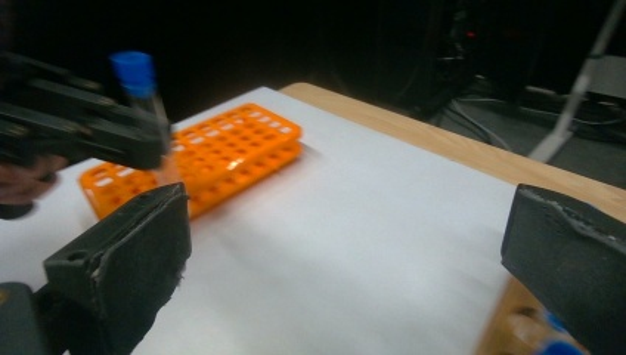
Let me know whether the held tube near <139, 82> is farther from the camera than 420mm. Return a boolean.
false
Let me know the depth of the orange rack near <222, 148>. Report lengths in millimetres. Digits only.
387
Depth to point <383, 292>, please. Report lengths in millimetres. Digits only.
276
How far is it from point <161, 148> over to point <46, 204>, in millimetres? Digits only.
329
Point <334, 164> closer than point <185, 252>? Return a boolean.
false
